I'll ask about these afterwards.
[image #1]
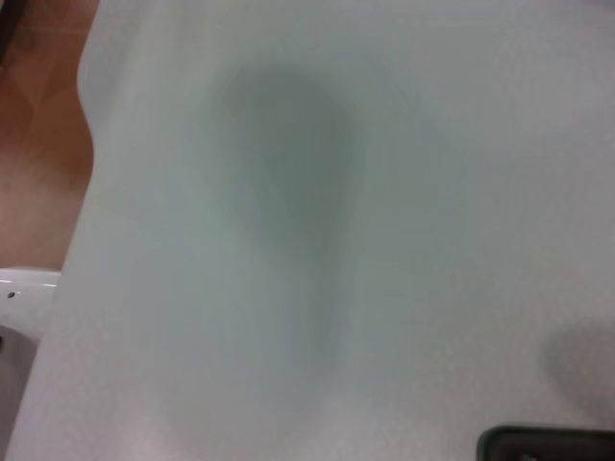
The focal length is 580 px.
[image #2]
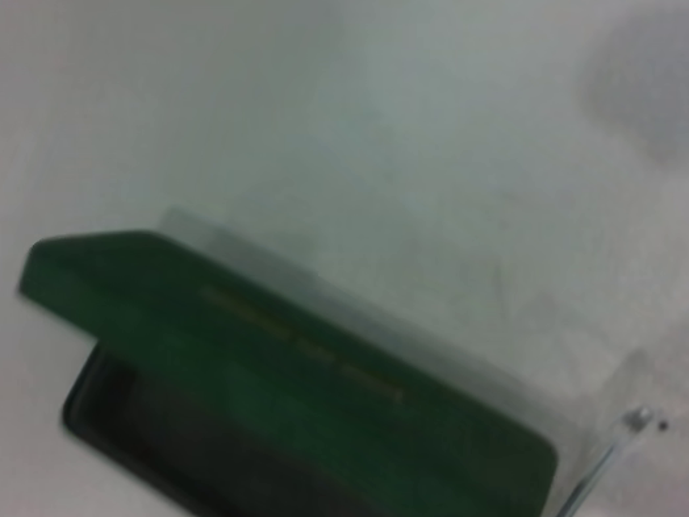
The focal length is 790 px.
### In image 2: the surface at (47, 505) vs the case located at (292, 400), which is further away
the surface at (47, 505)

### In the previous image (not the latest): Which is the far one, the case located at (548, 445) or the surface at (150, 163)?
the surface at (150, 163)

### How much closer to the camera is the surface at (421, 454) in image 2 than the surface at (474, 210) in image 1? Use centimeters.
5.6 cm

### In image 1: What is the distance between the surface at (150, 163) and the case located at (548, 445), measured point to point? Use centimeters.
~20.8 cm

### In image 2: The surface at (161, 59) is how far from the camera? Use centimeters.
~32.5 cm

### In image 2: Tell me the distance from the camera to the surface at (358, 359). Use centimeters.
~24.7 cm

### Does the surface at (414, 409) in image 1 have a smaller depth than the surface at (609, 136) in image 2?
yes

